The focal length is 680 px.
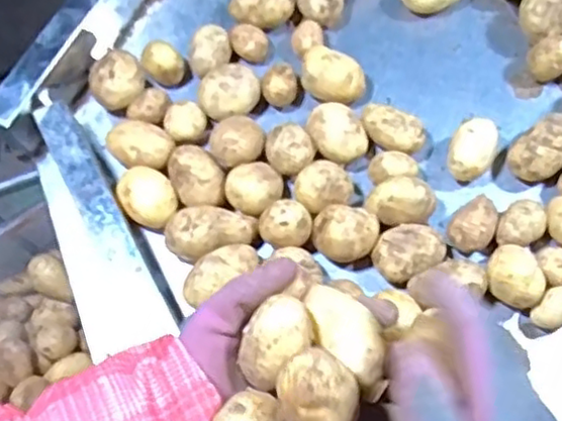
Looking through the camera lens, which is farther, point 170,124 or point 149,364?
point 170,124

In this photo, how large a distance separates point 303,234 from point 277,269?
0.335 ft

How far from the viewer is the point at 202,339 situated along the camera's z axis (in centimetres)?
38.3

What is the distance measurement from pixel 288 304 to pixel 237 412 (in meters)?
0.061

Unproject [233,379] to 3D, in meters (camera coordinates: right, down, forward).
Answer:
(-0.026, 0.094, 0.383)

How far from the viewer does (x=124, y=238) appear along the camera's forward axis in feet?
1.592

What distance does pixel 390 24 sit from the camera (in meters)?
0.593

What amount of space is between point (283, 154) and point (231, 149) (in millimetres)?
38

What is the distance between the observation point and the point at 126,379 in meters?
0.374

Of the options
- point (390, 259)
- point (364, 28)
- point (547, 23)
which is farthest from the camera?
point (364, 28)

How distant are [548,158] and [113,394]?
33.9cm

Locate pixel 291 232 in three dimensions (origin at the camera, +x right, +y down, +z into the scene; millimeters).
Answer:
(8, 16, 484)

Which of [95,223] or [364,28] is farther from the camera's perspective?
[364,28]

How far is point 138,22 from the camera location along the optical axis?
23.77 inches

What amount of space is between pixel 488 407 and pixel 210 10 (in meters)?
0.436

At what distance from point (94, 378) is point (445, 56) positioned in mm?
381

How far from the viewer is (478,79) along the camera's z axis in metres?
0.556

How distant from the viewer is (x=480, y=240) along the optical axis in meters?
0.478

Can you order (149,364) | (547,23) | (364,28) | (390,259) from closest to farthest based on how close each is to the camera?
(149,364) < (390,259) < (547,23) < (364,28)

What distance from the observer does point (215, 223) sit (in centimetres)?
49.3

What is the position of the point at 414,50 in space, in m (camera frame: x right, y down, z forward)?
(0.115, -0.137, 0.577)

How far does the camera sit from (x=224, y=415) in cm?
35.1

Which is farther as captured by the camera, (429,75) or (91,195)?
(429,75)
